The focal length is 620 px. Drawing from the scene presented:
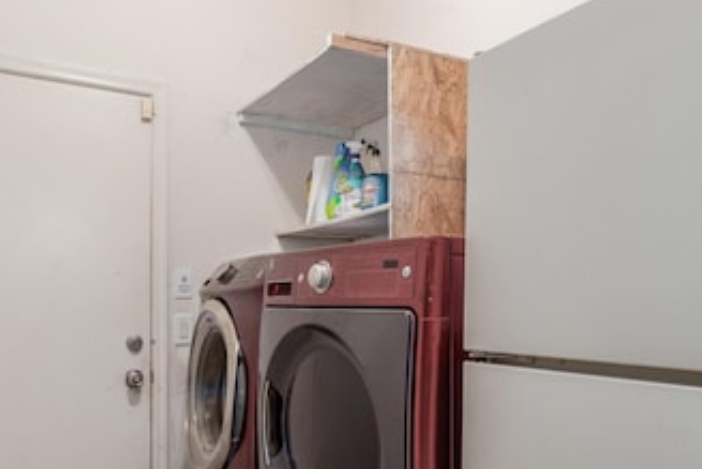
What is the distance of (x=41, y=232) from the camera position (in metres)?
2.44

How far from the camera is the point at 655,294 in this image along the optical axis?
27.9 inches

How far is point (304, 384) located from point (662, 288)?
97 cm

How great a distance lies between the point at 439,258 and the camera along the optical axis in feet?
3.64

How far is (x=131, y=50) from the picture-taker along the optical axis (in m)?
2.69

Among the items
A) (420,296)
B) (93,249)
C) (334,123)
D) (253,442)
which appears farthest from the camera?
(334,123)

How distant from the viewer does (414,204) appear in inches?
75.2

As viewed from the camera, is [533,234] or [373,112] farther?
[373,112]

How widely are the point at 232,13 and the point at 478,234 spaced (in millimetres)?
2228

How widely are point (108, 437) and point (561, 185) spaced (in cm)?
220

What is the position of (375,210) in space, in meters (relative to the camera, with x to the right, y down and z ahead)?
(0.09, -0.07, 2.01)

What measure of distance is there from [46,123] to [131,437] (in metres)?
1.25

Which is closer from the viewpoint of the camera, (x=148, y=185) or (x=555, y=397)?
(x=555, y=397)

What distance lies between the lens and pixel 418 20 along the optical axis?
106 inches

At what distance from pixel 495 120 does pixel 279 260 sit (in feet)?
2.58

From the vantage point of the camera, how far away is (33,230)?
95.7 inches

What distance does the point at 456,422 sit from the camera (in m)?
1.07

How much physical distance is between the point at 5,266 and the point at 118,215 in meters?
0.44

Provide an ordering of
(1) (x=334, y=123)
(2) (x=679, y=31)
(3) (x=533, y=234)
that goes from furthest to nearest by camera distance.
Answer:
(1) (x=334, y=123) > (3) (x=533, y=234) > (2) (x=679, y=31)

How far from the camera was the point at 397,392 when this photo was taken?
110 cm

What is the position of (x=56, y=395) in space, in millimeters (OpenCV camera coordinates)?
(-1108, 619, 2389)

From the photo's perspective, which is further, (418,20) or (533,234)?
(418,20)

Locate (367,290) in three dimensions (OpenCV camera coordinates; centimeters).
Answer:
(4, 11, 123)
